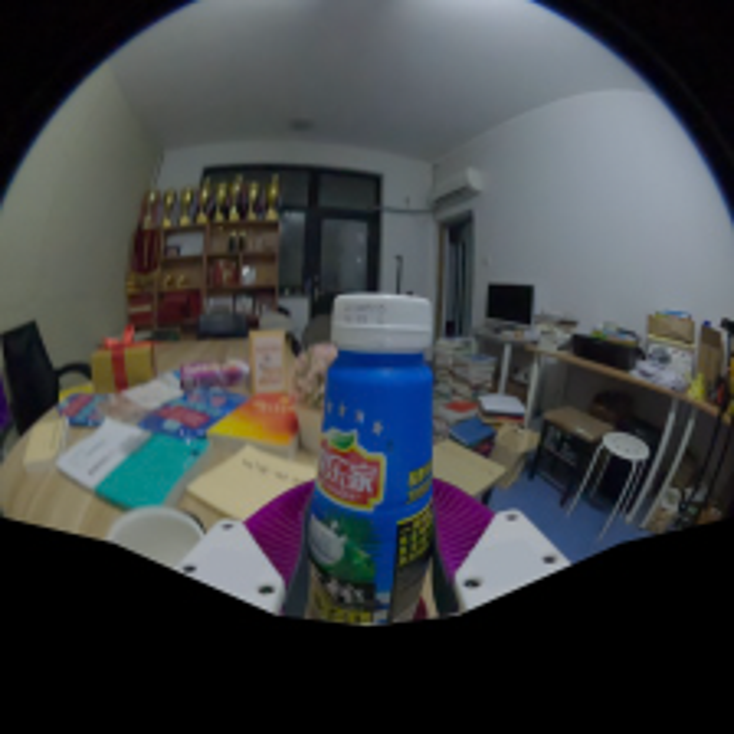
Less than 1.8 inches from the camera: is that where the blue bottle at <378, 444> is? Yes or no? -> No
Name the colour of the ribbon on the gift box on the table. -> The ribbon on the gift box is red.
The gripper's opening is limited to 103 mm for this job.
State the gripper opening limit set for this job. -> The gripper opening limit is 103 mm.
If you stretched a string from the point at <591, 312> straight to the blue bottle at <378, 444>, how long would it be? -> 85.4 inches
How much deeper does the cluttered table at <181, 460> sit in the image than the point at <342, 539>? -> 8.8 inches
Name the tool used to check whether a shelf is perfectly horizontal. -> a spirit level
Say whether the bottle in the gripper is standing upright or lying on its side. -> standing upright
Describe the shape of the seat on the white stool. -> round and flat
